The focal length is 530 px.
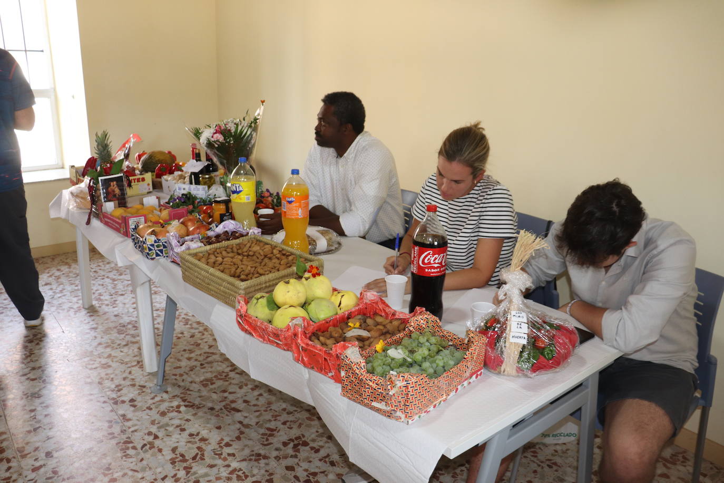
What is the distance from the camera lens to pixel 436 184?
2.21 metres

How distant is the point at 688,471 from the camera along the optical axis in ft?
6.94

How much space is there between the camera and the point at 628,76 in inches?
86.4

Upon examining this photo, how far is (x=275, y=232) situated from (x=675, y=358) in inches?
61.9

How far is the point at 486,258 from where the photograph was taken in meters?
1.86

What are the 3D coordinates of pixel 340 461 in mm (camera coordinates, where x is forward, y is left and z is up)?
(2072, 86, -861)

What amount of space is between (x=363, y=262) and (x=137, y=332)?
1627 millimetres

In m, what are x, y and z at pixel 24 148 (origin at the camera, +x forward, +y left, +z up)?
(4.23, 2.70, 0.74)

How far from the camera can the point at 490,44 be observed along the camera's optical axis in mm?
2686

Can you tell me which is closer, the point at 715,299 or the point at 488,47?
the point at 715,299

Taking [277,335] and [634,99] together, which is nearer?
[277,335]

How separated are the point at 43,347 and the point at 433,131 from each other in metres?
2.44

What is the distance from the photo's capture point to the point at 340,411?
1.22 meters

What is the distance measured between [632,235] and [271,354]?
1099 mm

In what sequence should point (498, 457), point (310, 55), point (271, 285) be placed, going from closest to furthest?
point (498, 457), point (271, 285), point (310, 55)

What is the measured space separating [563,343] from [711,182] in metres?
1.20

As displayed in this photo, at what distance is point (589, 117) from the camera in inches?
92.4

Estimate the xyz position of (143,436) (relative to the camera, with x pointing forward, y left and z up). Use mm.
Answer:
(2174, 897, -800)

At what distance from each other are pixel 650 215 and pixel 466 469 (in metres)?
1.30

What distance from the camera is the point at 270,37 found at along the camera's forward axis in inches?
158

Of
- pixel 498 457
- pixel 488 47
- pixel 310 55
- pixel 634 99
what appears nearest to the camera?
pixel 498 457

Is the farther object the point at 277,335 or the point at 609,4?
the point at 609,4

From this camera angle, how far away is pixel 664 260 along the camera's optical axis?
157 cm
